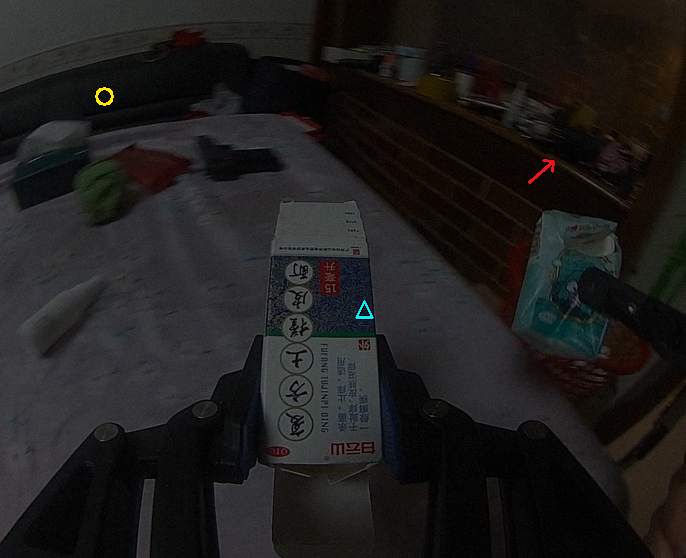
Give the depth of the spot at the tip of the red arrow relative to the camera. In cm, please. Approx. 52.4cm.
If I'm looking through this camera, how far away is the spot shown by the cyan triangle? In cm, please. Approx. 10.1cm.
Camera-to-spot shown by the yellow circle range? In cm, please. Approx. 99.4cm.
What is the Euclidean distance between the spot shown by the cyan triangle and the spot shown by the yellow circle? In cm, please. Approx. 154.7cm.
